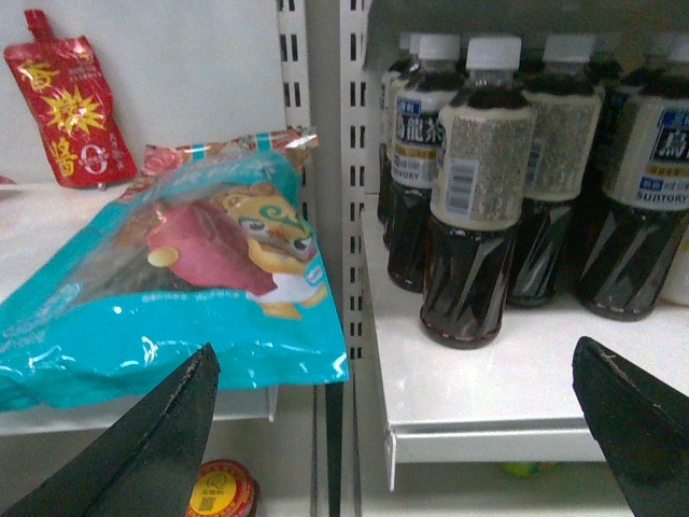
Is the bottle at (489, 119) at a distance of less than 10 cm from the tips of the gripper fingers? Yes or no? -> No.
